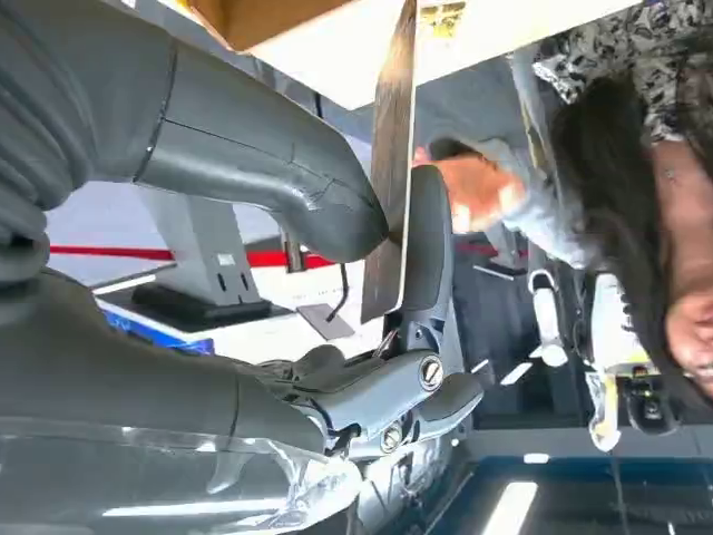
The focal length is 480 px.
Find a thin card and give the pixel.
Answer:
(392, 167)

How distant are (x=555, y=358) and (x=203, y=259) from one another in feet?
4.389

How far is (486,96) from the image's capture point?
9.186ft

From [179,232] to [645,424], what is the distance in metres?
1.649

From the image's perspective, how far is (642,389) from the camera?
1641 mm

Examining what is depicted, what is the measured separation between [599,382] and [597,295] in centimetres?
32.2

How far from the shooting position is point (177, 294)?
122.9 cm

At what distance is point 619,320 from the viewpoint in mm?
1649

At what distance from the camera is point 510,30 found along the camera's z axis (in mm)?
549

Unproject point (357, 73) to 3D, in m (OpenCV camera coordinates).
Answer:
(0.001, -0.240, 0.595)

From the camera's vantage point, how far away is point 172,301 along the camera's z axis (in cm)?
120.9

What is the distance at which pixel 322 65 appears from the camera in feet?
1.849

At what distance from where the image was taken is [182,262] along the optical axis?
1.218 meters

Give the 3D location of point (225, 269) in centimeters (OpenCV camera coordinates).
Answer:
(-33.7, 0.5, 126.8)
